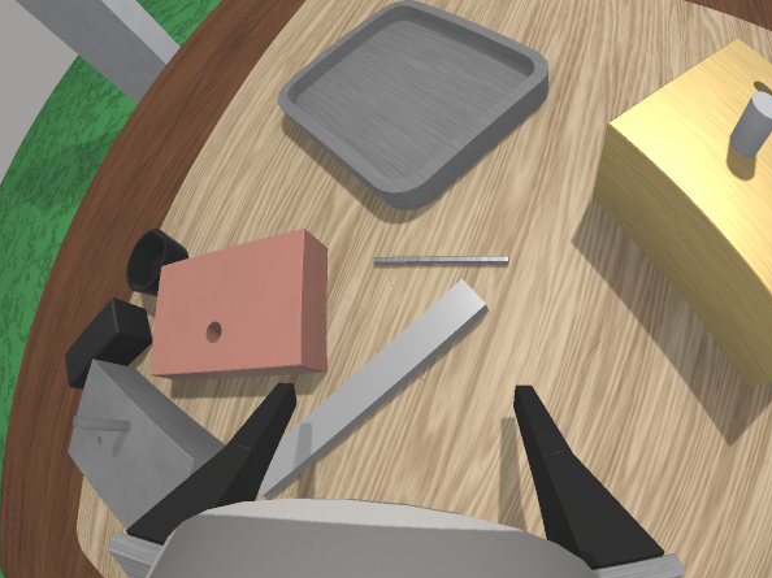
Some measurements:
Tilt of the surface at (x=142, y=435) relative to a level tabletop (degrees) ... 0
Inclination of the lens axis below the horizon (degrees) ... 64
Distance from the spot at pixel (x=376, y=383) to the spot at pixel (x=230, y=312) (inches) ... 3
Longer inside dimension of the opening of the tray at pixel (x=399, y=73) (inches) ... 5
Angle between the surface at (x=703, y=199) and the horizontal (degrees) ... 0
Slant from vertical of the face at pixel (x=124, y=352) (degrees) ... 0
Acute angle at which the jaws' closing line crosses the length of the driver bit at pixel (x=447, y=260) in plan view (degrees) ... 5
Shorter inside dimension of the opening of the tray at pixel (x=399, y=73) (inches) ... 4
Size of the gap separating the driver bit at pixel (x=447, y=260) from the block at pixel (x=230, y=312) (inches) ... 1
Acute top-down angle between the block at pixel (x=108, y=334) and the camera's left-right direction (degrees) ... 29
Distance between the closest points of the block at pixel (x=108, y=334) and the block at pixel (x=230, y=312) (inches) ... 1
